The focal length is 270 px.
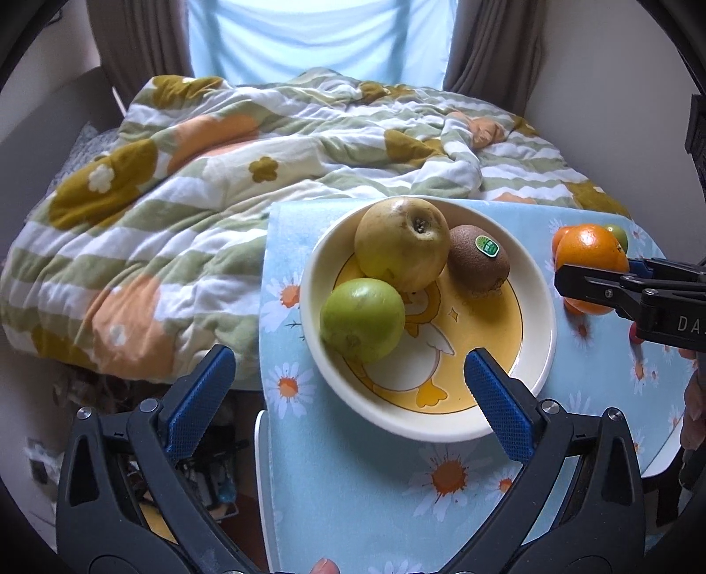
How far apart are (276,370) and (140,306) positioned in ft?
1.289

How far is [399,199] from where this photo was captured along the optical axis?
7.19 inches

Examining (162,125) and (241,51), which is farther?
(241,51)

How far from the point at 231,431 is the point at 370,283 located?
0.672m

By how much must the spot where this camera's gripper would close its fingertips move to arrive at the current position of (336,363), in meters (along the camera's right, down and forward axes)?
(-0.009, 0.023, 0.030)

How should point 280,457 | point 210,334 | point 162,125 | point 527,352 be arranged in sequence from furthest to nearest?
1. point 162,125
2. point 210,334
3. point 527,352
4. point 280,457

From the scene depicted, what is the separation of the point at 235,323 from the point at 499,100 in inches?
62.37

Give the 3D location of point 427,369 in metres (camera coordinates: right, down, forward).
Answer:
(0.054, 0.070, 0.177)

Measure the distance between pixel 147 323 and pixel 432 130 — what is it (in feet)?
2.871

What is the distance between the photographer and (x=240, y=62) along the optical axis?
3.200 feet

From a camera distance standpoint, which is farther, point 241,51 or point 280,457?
point 241,51

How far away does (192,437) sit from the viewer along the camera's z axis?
6.4 cm

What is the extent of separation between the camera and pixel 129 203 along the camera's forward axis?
484mm

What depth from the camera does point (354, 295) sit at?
0.155m

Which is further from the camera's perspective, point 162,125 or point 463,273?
point 162,125

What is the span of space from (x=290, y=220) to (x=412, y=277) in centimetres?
13.9

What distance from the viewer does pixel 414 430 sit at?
12.9 cm

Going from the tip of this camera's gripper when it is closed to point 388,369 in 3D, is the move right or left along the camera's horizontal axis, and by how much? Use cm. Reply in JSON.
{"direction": "right", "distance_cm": 2.6}

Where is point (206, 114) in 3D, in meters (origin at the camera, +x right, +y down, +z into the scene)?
(-0.384, -0.415, 0.563)

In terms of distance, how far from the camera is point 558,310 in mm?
213

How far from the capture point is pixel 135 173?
0.474 m

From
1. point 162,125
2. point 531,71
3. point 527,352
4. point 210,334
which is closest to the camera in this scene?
point 527,352

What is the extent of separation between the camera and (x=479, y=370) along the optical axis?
0.092 meters

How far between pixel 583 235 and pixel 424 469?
18.0cm

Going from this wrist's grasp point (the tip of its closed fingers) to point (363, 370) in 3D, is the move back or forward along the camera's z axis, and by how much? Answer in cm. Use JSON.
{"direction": "forward", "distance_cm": 4.5}

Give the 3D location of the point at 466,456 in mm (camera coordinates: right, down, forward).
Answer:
(81, 132, 146)

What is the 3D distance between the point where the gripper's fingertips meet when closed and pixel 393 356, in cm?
6.5
